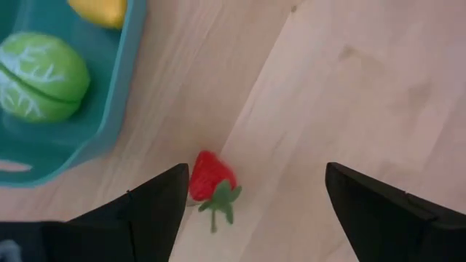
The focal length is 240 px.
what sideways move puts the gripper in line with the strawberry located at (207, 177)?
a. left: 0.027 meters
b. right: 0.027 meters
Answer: a
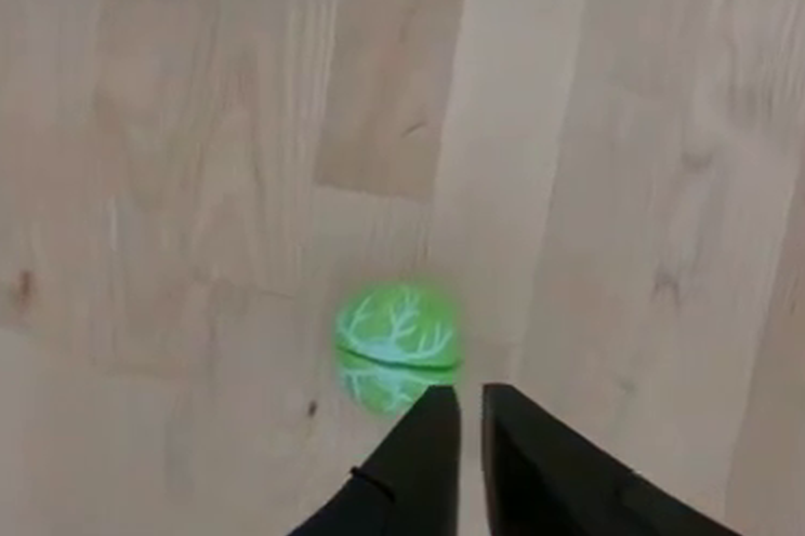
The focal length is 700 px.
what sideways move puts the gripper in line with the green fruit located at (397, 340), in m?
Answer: Left: 0.012 meters
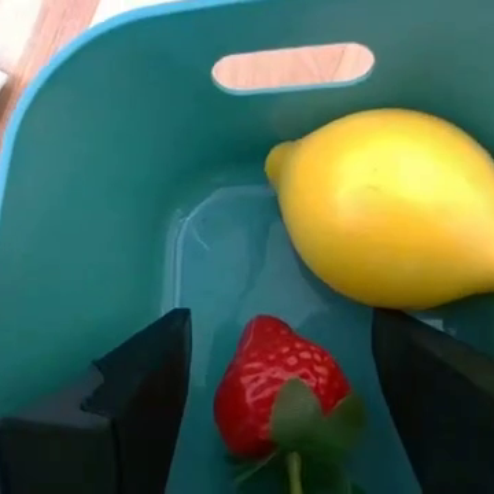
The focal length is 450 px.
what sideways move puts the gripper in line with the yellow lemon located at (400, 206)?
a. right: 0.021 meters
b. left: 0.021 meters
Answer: a
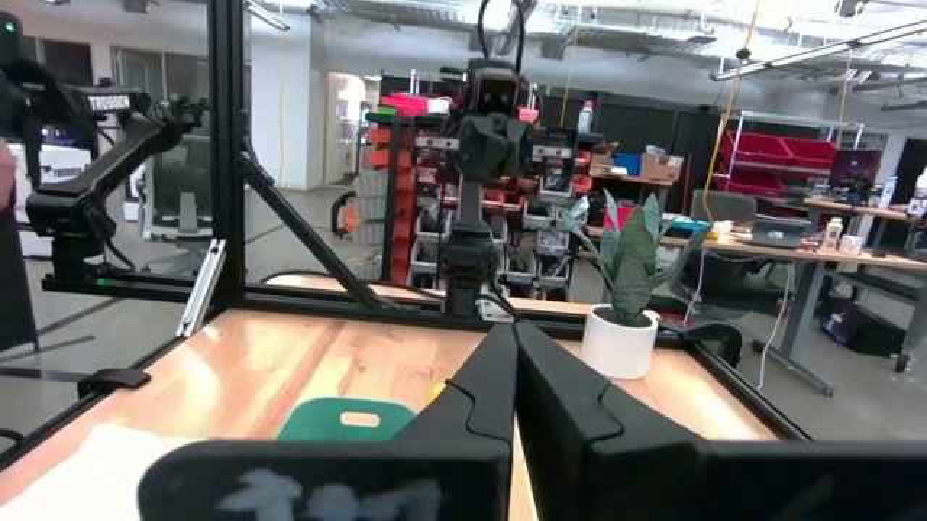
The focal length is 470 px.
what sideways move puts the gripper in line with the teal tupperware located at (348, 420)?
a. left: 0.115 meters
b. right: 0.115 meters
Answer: a
